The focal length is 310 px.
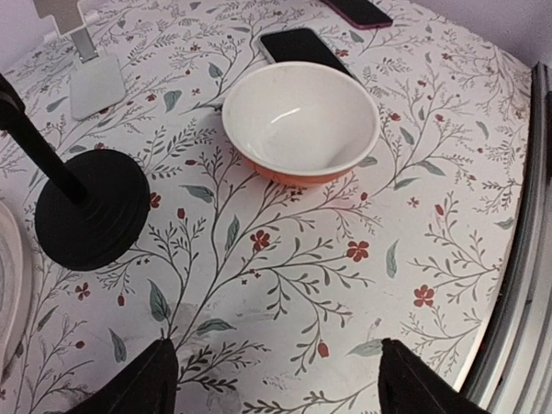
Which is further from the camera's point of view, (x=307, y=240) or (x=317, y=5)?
(x=317, y=5)

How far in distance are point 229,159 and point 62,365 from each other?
8.66 inches

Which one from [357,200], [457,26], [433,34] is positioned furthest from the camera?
[457,26]

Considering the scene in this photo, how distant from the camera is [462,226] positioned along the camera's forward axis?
0.788 feet

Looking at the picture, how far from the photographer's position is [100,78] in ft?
1.025

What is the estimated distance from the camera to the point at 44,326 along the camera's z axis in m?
0.191

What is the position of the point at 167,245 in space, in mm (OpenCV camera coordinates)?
(-82, 30, 228)

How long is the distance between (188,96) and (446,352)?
1.082ft

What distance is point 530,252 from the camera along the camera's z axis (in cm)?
22.6

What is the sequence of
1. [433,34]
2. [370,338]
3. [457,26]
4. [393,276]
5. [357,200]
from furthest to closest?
[457,26] → [433,34] → [357,200] → [393,276] → [370,338]

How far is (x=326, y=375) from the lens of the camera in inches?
7.36

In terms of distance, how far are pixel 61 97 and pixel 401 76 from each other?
0.417 metres

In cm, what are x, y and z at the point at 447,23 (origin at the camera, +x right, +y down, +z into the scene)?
(29.4, -31.2, 41.6)

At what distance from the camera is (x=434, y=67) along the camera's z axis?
1.134ft

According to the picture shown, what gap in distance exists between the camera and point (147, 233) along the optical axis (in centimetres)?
23.1

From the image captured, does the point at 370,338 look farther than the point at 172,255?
No

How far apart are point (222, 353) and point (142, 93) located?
273 mm

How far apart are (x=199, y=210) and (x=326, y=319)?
0.415 feet

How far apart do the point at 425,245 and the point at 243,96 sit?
18.8cm

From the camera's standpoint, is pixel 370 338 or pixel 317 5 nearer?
pixel 370 338

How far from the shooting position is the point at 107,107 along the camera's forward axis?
0.973ft

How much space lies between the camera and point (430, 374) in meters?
0.068

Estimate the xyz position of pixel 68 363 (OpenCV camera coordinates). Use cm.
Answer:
(-15.5, 11.8, 18.0)
